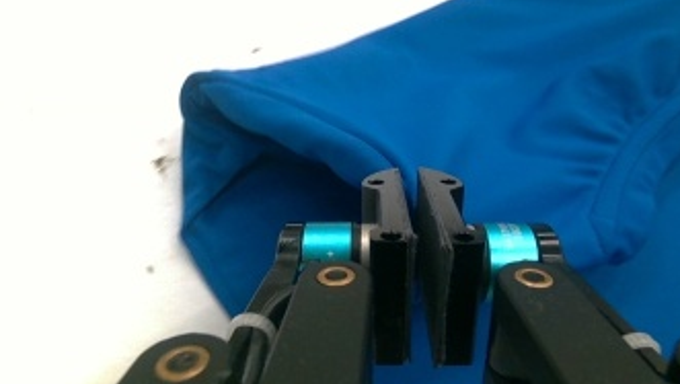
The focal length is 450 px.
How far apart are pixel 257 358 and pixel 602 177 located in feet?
0.55

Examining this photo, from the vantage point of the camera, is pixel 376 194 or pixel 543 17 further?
pixel 543 17

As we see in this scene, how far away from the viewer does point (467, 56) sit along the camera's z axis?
210mm

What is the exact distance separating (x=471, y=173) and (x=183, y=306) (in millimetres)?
116

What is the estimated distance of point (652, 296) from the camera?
16.4 centimetres

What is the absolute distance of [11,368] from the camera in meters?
0.13

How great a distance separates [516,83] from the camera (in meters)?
0.20

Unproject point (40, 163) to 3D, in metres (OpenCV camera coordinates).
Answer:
(-0.110, -0.010, 0.172)

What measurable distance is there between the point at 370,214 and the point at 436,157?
81mm

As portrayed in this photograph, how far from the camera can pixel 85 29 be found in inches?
8.47

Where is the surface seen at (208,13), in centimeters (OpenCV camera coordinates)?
(-6.6, -9.1, 23.3)

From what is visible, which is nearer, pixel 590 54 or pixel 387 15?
pixel 590 54

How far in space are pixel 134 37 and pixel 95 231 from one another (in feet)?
0.34

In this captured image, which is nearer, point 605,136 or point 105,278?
point 105,278

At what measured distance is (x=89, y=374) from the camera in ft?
0.43

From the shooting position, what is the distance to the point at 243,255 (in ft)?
0.51

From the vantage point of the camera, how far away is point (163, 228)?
0.16m
